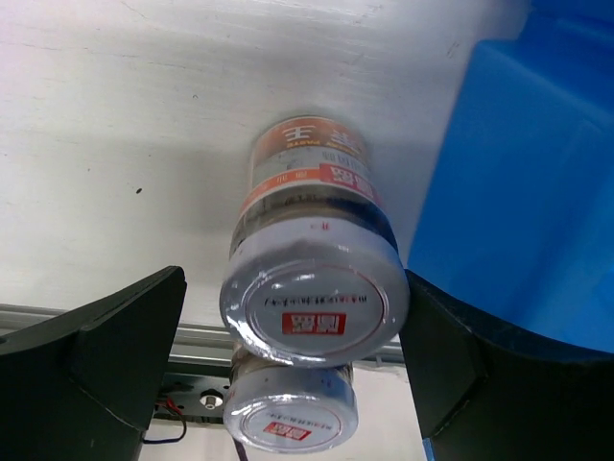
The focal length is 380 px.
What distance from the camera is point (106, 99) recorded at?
0.562 feet

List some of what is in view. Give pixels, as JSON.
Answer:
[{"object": "bin wall", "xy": [518, 192]}]

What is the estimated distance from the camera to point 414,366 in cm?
11.8

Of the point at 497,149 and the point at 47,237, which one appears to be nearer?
the point at 497,149

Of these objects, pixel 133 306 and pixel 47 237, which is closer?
pixel 133 306

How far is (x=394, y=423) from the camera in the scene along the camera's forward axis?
359mm

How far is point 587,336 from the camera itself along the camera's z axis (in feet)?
0.65

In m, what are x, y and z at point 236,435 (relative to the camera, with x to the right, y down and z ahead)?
(-0.030, 0.094, 0.175)

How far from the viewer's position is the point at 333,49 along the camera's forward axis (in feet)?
0.52

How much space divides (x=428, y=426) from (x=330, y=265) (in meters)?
0.05

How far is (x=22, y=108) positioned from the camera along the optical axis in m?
0.17

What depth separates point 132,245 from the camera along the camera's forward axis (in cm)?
22.6

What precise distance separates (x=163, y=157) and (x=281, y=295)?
114 mm

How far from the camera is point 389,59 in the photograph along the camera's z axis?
0.526 ft

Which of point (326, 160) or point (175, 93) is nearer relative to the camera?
point (326, 160)

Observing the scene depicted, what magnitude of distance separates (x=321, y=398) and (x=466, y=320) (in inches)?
3.37

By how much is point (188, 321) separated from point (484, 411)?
0.758ft

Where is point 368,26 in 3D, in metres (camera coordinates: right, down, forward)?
(0.028, -0.085, 0.153)
